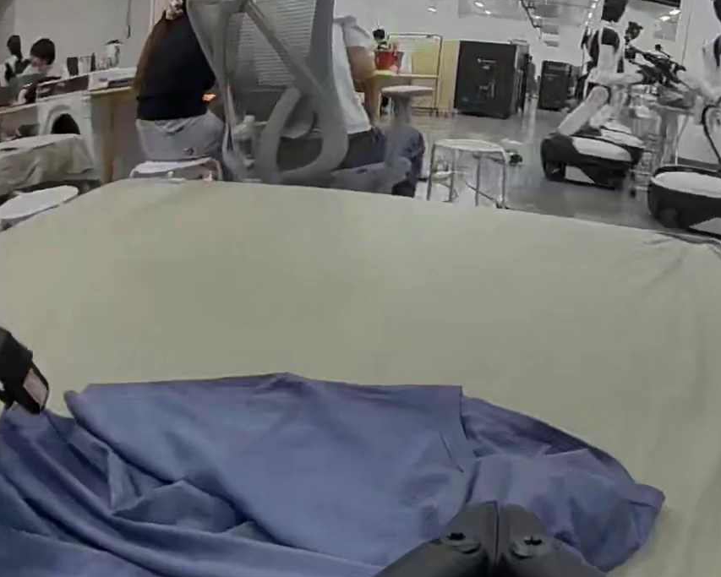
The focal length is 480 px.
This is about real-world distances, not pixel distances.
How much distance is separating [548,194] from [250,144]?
235.1 cm

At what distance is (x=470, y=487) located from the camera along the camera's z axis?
319mm

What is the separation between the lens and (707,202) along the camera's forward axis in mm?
2148

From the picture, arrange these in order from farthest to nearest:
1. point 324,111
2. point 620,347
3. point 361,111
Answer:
point 361,111 → point 324,111 → point 620,347

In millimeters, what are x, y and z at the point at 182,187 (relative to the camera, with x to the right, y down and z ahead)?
(-472, -256, 1213)

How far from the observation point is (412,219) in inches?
36.40

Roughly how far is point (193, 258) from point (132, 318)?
0.20 m

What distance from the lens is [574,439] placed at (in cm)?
34.6

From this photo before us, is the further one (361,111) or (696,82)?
(696,82)

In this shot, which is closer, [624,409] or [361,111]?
[624,409]

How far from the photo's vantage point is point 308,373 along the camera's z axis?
18.56 inches

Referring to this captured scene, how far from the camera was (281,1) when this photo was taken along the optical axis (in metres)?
1.07

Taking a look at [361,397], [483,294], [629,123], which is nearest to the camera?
[361,397]

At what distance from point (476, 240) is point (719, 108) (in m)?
2.42

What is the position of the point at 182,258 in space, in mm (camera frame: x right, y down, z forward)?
(-291, -48, 764)

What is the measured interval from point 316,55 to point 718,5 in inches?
96.36

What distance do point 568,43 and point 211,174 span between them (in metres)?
6.39

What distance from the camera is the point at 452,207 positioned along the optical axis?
1.01 m

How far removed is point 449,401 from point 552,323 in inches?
8.15

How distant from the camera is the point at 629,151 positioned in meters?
3.25

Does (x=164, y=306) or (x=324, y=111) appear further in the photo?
(x=324, y=111)

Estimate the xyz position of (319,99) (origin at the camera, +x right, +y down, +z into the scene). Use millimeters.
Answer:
(-132, -505, 1256)

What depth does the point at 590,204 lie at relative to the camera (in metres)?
2.87
